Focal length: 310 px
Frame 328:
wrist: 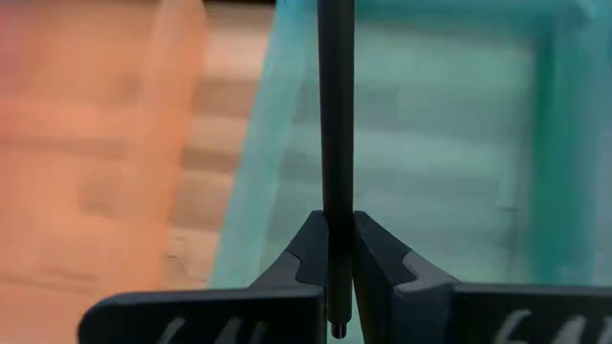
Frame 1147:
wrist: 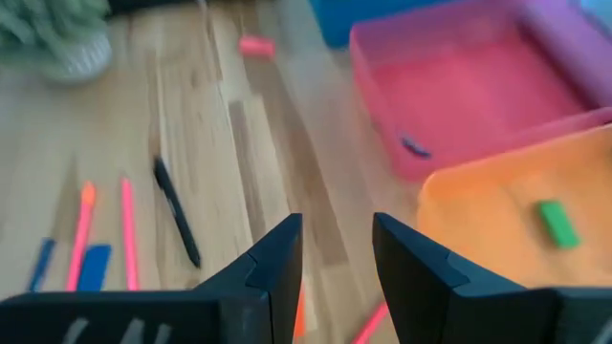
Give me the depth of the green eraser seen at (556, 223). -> 29.9 centimetres from the camera.
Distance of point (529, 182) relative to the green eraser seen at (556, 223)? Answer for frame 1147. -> Looks like 4.9 centimetres.
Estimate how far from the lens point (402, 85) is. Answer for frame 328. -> Point (402, 85) sits about 23.4 centimetres away.
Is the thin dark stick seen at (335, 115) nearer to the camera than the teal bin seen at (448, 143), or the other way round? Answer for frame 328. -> The thin dark stick is closer.
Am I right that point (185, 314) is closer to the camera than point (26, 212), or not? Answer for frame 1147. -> Yes.
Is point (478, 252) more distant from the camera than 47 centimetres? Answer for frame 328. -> No.
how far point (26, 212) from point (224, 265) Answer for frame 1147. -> Roughly 23.8 centimetres in a straight line.
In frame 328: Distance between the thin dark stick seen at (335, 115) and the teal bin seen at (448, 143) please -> 16.4 centimetres
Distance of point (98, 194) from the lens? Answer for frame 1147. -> 34.7 centimetres or so.
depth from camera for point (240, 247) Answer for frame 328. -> Approximately 22.3 centimetres.
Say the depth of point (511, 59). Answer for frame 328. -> Roughly 23.0 centimetres.
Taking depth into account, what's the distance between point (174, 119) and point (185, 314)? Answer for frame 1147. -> Looks like 39.6 centimetres.
